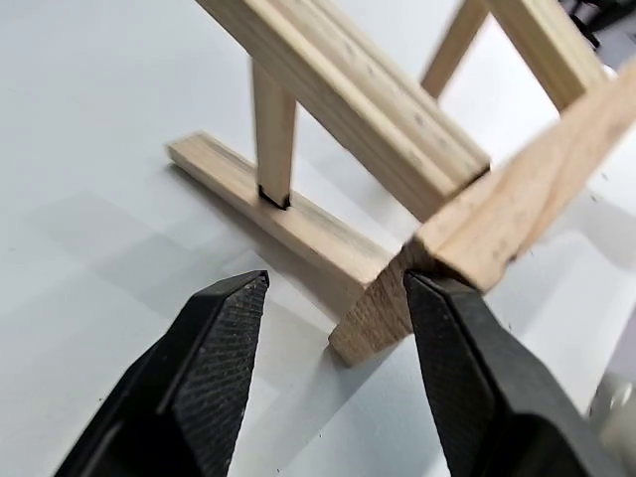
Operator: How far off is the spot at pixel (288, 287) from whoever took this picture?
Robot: ~20.5 cm.
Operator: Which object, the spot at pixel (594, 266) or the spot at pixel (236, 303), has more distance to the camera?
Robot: The spot at pixel (594, 266).
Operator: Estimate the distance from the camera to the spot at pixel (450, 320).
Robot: ~6.5 cm.
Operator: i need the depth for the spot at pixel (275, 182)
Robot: ~19.1 cm.
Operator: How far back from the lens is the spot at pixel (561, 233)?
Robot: ~28.0 cm.
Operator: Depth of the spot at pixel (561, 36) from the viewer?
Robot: ~16.7 cm.
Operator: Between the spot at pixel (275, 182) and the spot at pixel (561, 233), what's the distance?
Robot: ~26.6 cm.
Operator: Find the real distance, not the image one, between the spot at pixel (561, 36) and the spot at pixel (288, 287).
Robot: ~21.8 cm.
